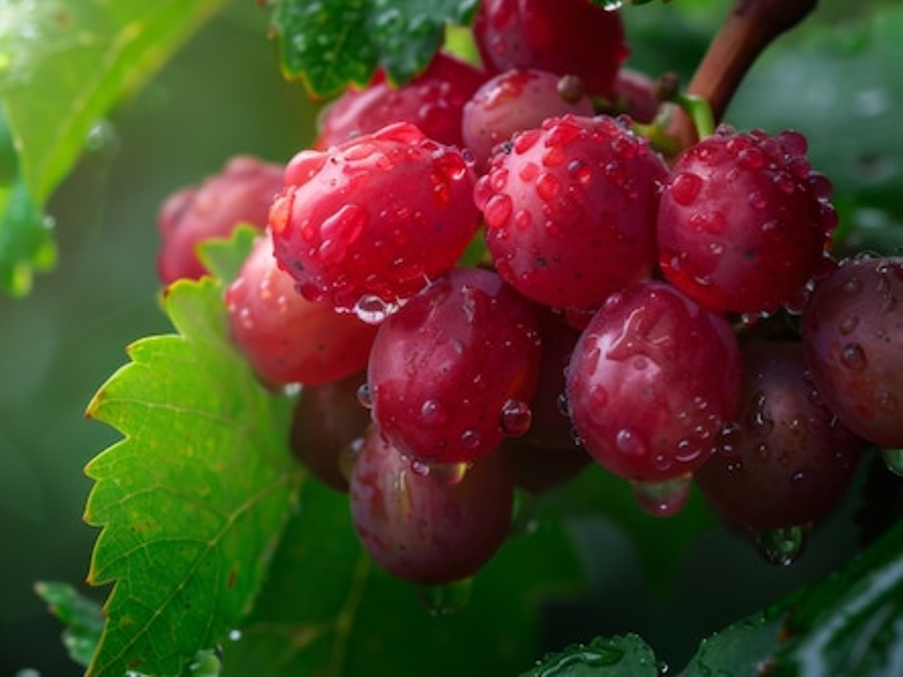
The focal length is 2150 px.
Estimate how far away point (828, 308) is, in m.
0.22
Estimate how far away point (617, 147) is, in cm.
22.2
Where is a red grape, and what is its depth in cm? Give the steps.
Location: (373, 216)
Edges: (275, 255), (472, 177)
Apparent size = sqrt((472 - 275)^2 + (255 - 177)^2) = 212 px
Physical size: about 2.2 cm
Depth = focal length * physical size / apparent size = 2150 * 2.2 / 212 = 22.3 cm
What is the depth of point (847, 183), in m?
0.33
